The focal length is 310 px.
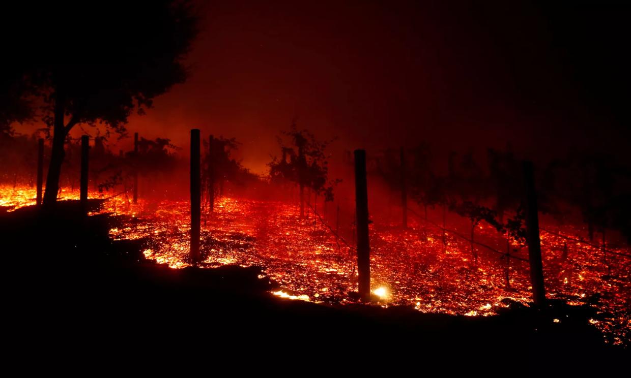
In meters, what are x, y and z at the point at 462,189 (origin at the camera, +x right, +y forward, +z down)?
(10.18, 21.11, 0.02)

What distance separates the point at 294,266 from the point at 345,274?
1543 millimetres

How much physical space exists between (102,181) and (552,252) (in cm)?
4312

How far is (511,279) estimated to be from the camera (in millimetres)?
9352

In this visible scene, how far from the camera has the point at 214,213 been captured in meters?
18.3

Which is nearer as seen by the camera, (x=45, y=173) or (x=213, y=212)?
(x=213, y=212)

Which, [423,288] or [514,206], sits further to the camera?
[514,206]

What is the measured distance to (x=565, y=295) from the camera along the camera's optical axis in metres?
8.09

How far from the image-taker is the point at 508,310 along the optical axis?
6645mm

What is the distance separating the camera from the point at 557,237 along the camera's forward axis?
16766 mm

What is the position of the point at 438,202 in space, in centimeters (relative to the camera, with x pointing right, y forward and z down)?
(715, 1777, 81)

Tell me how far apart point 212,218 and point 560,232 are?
20970mm

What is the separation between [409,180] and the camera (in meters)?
23.2

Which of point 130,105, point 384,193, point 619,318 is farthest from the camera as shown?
point 384,193

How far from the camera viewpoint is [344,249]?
1212 cm

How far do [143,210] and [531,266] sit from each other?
18.8 m

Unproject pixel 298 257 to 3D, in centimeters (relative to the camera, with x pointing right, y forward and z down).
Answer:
(-57, 1044, 234)

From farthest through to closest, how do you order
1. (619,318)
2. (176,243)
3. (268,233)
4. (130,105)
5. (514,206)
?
1. (514,206)
2. (130,105)
3. (268,233)
4. (176,243)
5. (619,318)

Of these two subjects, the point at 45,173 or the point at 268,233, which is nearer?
the point at 268,233

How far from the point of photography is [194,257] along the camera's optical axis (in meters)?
8.69

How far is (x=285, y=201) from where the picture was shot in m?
29.2

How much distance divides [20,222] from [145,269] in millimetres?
9412

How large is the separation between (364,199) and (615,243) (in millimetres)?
18467
